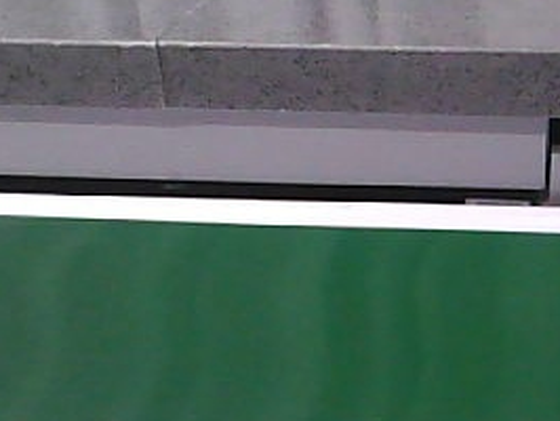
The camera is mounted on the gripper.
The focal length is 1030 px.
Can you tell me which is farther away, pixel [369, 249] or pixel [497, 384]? pixel [369, 249]
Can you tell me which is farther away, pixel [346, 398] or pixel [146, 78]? pixel [146, 78]
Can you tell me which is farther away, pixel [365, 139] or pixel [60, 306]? pixel [365, 139]
